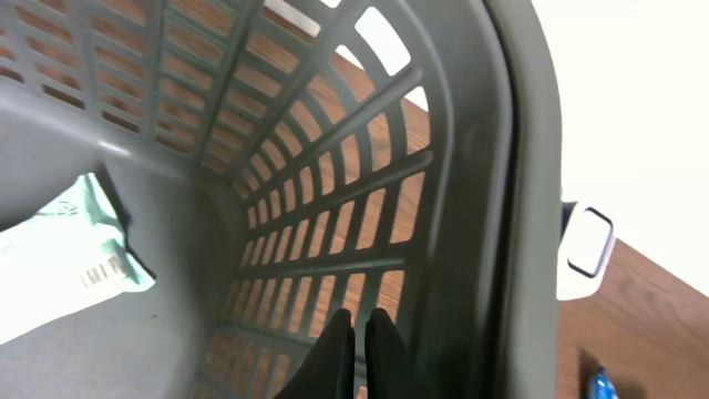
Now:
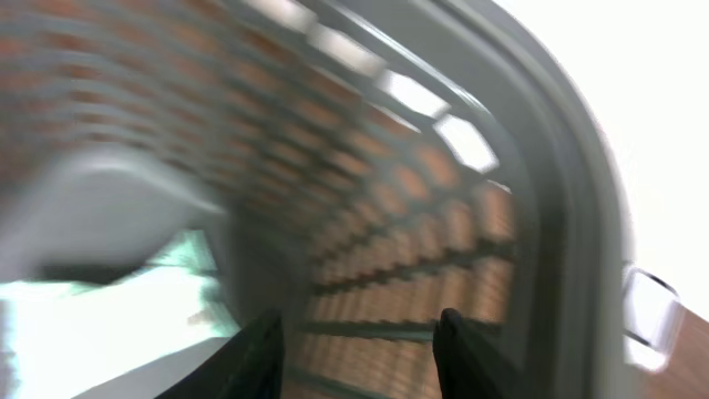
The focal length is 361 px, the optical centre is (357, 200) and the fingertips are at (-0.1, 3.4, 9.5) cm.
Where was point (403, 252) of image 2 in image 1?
[325, 179]
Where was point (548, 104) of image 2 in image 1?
out of view
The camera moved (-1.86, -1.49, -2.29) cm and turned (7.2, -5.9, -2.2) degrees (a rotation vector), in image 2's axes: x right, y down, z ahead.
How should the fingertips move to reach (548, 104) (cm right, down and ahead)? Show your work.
Match in image 1: out of view, so can't triangulate
Depth ~ 12.8 cm
Right of the camera = (x - centre x) * depth / focal length = (548 - 357) * 12.8 / 361 = 6.8 cm
Down from the camera = (y - centre y) * depth / focal length = (104 - 200) * 12.8 / 361 = -3.4 cm
From the fingertips = (right, down, depth) - fingertips = (6.8, -3.4, 12.8) - (-0.1, 3.4, 9.5) = (6.9, -6.8, 3.3) cm
Would the fingertips close on that exact spot? no
